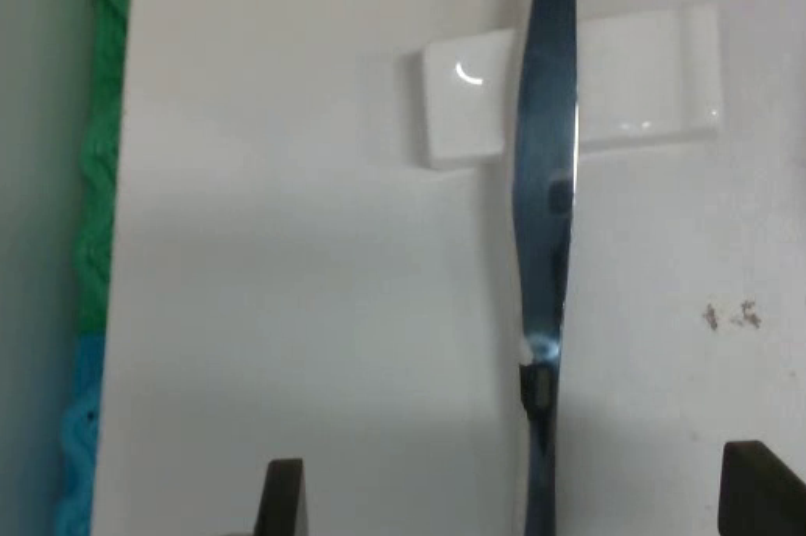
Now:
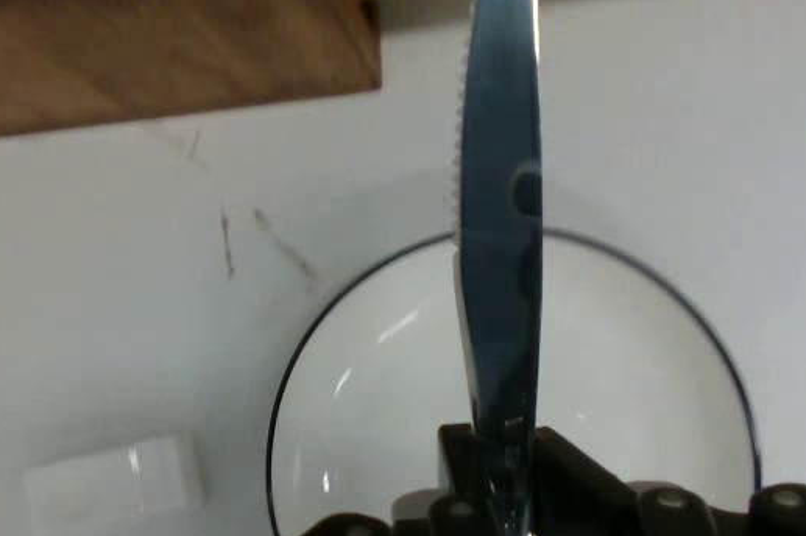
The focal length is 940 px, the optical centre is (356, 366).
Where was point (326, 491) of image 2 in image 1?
out of view
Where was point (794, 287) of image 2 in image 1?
out of view
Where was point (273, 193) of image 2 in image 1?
out of view
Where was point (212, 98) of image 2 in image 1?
out of view
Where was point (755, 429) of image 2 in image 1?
out of view
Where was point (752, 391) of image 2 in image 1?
out of view
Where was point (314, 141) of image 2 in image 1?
out of view
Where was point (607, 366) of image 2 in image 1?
out of view
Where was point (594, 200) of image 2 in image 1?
out of view
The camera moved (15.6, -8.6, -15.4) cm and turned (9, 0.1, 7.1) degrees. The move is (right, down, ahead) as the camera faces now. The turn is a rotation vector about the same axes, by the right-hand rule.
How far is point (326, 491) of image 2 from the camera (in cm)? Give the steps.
Same point in image 1: out of view, so can't triangulate
Depth ≈ 38.2 cm
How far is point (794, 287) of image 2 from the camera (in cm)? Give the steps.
Same point in image 1: out of view, so can't triangulate
Depth ≈ 37.9 cm
